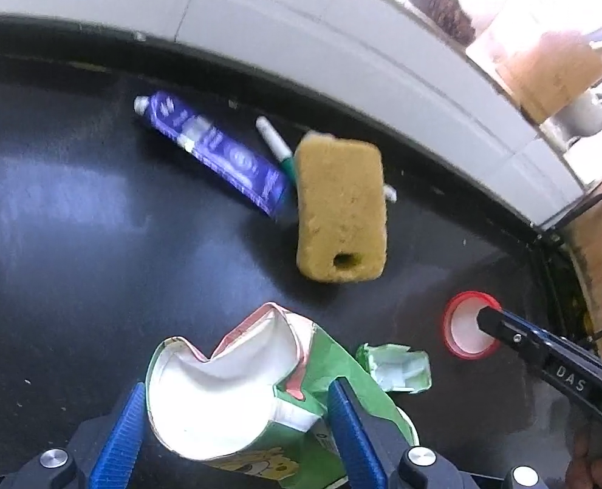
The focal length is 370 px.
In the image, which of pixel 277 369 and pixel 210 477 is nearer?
pixel 277 369

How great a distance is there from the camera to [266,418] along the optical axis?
0.090m

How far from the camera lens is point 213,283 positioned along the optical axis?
24.2cm

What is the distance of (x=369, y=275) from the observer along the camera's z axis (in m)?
0.277

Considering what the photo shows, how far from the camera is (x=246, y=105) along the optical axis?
36.1cm

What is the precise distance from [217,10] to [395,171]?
0.915 feet

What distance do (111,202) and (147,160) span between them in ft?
0.166

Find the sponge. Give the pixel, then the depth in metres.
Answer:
(341, 212), 0.270 metres

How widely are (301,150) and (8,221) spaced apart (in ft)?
0.690

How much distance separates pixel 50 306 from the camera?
0.175 meters

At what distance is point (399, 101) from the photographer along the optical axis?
389mm

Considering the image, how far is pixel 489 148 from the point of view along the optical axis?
0.452 metres

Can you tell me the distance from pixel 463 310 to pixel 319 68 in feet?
0.858

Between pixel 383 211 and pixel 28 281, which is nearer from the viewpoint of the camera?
pixel 28 281

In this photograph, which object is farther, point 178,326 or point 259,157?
point 259,157

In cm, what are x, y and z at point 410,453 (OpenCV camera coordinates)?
(2.8, 4.7, 7.5)

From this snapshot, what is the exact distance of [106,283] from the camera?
0.201 meters

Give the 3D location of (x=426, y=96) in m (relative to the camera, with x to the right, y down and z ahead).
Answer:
(0.146, -0.168, 0.384)

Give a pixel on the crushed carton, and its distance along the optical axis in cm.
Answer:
(227, 414), 9.4 cm
